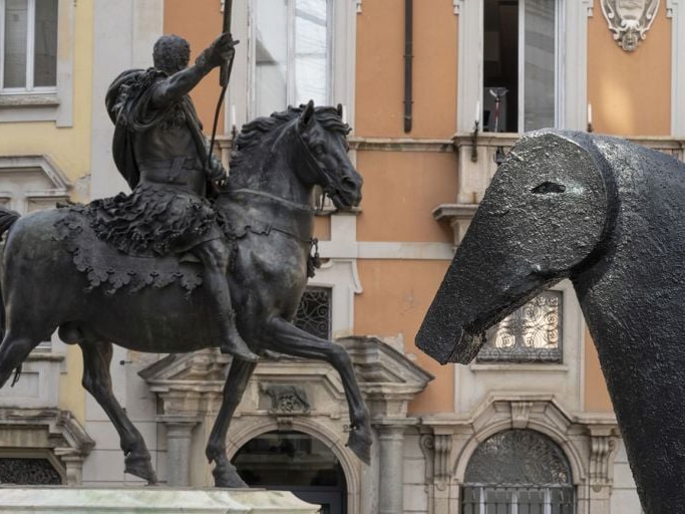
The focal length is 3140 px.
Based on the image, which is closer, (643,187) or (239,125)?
(643,187)

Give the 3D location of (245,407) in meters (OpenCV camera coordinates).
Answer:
(-1.12, 1.72, 36.00)

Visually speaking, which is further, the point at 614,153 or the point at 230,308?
the point at 230,308

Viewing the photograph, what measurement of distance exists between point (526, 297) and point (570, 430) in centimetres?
3185

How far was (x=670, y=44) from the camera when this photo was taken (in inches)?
1468

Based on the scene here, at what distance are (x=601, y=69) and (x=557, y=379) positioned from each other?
3763 mm

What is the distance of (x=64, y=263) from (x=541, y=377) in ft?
68.9

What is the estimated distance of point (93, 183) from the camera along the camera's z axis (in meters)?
37.2

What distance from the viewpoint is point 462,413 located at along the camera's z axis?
36.4 m

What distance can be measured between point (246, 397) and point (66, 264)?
19973 millimetres

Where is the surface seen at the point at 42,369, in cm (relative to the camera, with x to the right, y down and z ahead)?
(-352, 132, 3682)

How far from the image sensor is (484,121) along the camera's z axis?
123 ft

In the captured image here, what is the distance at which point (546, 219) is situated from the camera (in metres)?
4.33

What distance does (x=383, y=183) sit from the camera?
123 feet

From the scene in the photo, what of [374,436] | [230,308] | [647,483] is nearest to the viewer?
[647,483]

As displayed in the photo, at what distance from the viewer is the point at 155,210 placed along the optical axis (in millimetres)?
15861

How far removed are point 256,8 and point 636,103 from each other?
468 centimetres

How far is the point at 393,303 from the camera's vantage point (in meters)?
37.0

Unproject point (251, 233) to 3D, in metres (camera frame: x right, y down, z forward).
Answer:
(-0.47, -0.12, 16.26)

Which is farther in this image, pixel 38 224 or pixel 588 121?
pixel 588 121

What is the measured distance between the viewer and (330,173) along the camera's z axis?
1655 centimetres

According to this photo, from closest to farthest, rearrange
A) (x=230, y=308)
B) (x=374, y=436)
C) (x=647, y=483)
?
1. (x=647, y=483)
2. (x=230, y=308)
3. (x=374, y=436)

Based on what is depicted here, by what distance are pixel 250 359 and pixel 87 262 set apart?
98 cm
